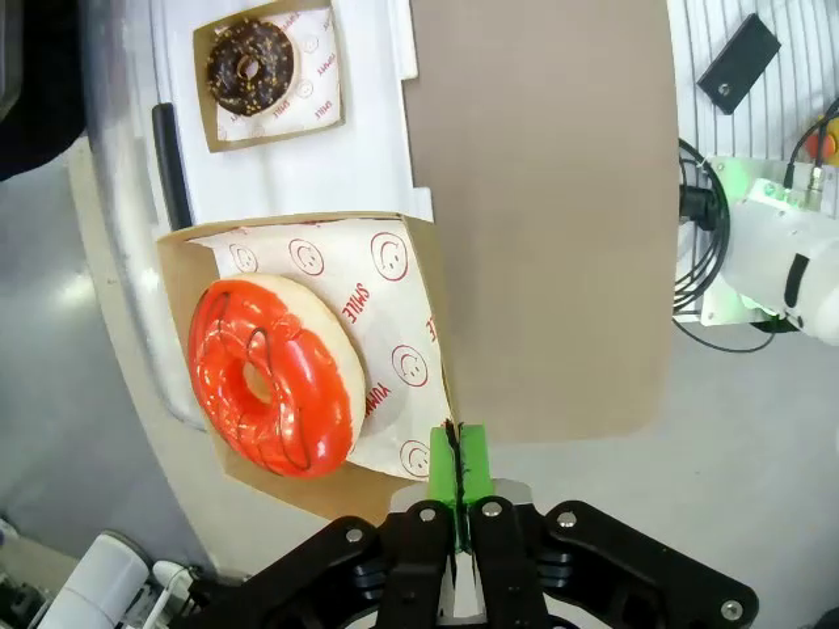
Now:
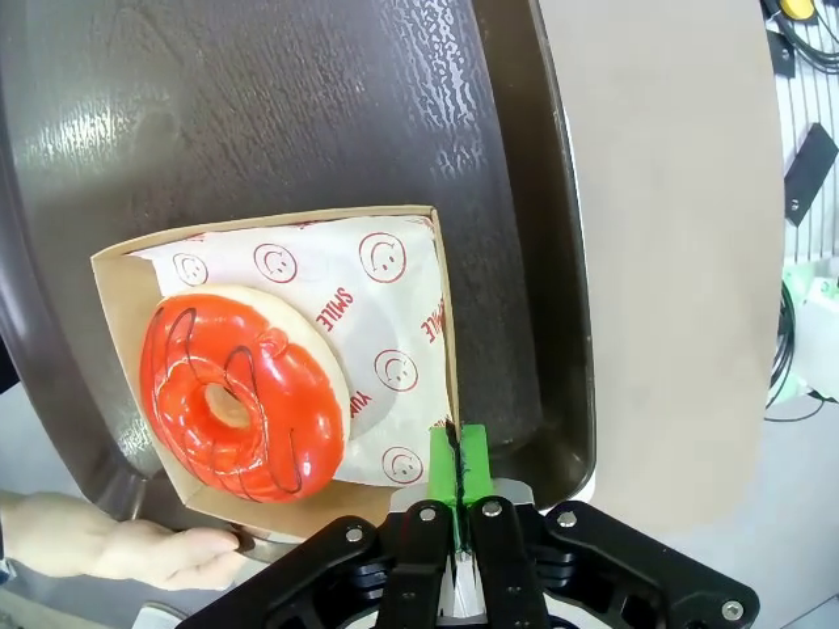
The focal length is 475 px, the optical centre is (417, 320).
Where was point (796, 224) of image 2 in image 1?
[730, 112]
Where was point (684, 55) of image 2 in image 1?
out of view
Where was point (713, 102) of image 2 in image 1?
out of view
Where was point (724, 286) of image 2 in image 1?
[596, 114]
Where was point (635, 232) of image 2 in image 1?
[480, 43]
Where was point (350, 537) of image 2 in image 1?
on the gripper
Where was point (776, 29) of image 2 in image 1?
out of view
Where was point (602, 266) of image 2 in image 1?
[444, 74]
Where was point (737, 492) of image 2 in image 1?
[646, 400]
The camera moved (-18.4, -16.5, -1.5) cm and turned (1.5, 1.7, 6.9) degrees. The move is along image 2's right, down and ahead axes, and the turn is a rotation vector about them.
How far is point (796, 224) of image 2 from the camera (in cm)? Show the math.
Match in image 1: (730, 112)
Lens distortion: too large to triangulate
Estimated depth ≈ 50.9 cm
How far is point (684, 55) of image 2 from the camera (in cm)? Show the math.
Match in image 1: out of view, so can't triangulate
Estimated depth ≈ 33.5 cm
